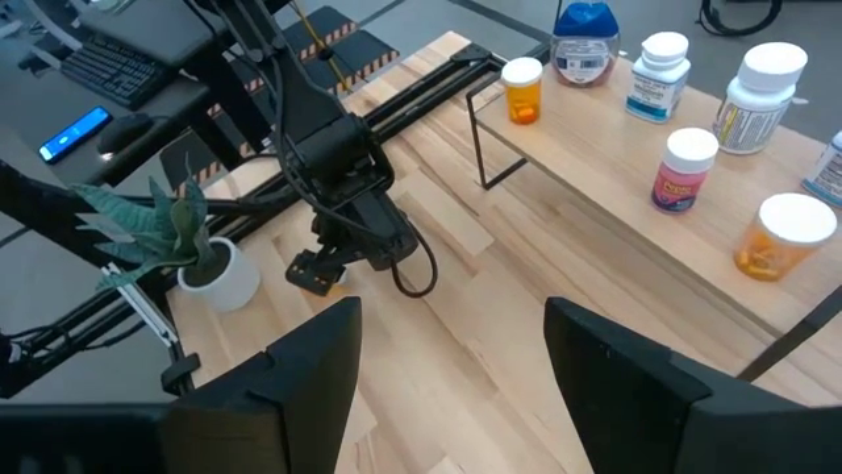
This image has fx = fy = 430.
Prompt: How far from the camera would you say the white cap at pixel column 772, row 65 is?
(a) 0.600 metres
(b) 1.022 metres
(c) 0.352 metres
(d) 1.741 metres
Response: c

Prompt: How far from the camera would you say the pink bottle at pixel column 691, row 142 is?
(a) 0.184 metres
(b) 0.359 metres
Response: b

Prompt: How far from the camera would you say the blue-lidded bottle at pixel column 586, row 33 is?
(a) 1.098 metres
(b) 0.315 metres
(c) 0.724 metres
(d) 0.477 metres
Response: d

Prompt: Length of the pink bottle at pixel column 691, row 142?
(a) 0.041 metres
(b) 0.161 metres
(c) 0.082 metres
(d) 0.318 metres
Response: c

